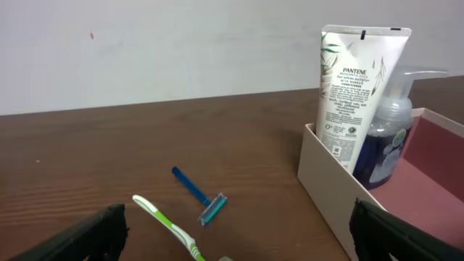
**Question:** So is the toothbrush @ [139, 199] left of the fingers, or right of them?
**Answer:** left

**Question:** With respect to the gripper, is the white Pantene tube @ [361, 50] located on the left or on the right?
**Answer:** right

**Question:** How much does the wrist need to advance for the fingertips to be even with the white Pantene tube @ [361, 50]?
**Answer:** 0.166 m

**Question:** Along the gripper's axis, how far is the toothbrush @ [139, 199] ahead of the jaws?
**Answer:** 0.167 m

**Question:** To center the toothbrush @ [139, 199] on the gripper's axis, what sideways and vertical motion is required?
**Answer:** 0.125 m to the left, then 0.146 m down

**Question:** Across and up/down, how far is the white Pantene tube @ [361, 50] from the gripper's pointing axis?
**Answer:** 0.123 m to the right, then 0.043 m up

